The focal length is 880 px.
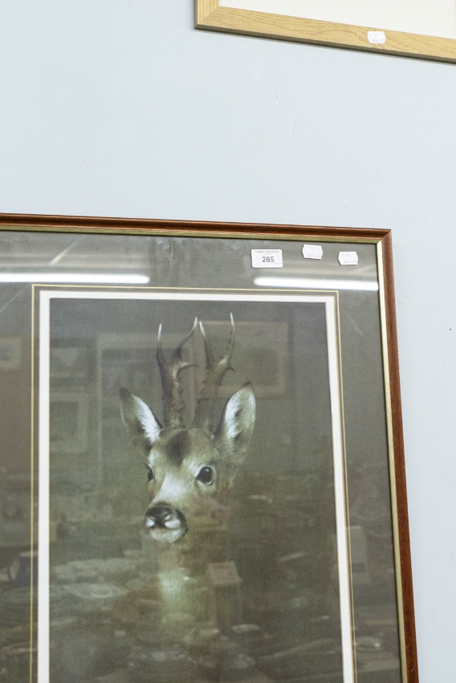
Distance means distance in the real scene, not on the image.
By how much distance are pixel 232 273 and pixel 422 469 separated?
40 centimetres

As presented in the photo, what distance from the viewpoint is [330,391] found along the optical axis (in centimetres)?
122

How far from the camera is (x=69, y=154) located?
3.68 feet

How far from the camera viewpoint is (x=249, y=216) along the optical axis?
47.7 inches

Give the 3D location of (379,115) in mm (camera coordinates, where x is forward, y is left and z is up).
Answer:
(1308, -227, 339)

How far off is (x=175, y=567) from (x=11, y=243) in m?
0.45

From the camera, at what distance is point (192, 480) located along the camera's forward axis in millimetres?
1141

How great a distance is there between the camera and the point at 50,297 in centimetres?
108

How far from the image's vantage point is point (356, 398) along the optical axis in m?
1.24

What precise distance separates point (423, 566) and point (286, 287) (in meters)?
0.44

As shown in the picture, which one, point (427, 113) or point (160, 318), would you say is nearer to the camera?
point (160, 318)

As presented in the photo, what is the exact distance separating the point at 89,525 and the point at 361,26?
81cm

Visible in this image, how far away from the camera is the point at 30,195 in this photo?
1.10 meters

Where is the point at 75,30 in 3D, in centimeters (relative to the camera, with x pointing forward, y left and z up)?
(113, 20, 41)

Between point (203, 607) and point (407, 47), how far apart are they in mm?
851

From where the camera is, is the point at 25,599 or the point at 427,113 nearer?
the point at 25,599

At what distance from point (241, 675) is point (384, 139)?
77 cm

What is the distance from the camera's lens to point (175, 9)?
1.19 metres

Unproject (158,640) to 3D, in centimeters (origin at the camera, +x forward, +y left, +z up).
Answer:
(111, 9, -36)

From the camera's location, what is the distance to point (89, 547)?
1085mm
